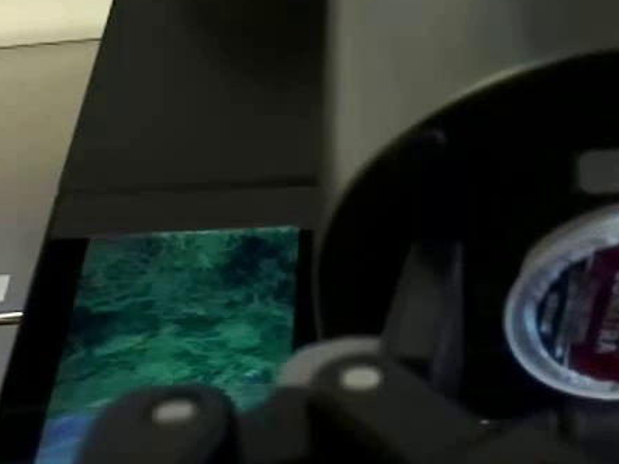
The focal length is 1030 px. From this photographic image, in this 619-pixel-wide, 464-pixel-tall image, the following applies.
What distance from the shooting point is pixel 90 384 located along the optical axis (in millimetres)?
269

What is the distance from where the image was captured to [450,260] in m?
0.146

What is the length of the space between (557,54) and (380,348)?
56 millimetres

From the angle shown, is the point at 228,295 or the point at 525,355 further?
the point at 228,295

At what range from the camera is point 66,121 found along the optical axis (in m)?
0.484

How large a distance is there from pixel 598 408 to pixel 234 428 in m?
0.130

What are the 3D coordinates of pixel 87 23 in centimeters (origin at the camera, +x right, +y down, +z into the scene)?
(-10.2, -10.0, 52.0)

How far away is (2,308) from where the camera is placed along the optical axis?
418 millimetres

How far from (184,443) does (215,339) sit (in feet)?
0.542

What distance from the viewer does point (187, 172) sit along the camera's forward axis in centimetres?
30.9

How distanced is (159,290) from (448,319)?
160 millimetres

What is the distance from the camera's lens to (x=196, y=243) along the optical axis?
29.2cm

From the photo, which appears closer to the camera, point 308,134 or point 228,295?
point 228,295

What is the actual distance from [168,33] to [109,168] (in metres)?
0.062

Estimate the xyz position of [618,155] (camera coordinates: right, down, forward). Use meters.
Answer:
(0.051, -0.013, 0.167)

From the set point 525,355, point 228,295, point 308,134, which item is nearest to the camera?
point 525,355

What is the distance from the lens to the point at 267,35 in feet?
1.138

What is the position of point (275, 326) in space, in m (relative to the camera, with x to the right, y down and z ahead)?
(-0.008, 0.024, 0.273)

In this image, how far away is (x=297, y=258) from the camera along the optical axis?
286mm

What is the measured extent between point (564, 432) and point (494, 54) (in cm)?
10.2

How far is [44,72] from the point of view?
1.679 feet

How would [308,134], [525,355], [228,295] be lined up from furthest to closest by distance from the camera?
1. [308,134]
2. [228,295]
3. [525,355]
